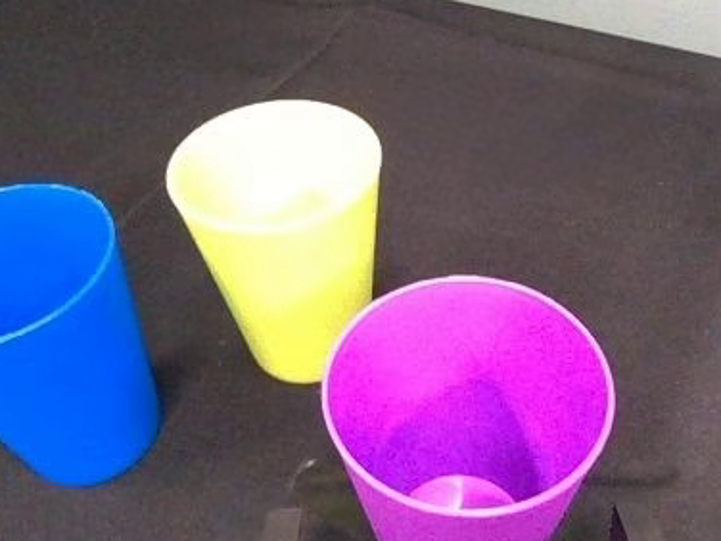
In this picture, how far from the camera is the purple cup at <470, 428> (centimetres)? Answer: The depth of the purple cup at <470, 428> is 21.9 cm.
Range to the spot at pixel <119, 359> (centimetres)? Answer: Seen from the camera, the spot at pixel <119, 359> lies at a depth of 21.8 cm.
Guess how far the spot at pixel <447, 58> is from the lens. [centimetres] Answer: Measured from the camera, the spot at pixel <447, 58> is 41.9 cm away.
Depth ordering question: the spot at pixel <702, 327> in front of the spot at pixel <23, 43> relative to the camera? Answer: Yes
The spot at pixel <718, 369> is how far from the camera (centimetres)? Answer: The camera sees the spot at pixel <718, 369> at a depth of 25.8 cm.
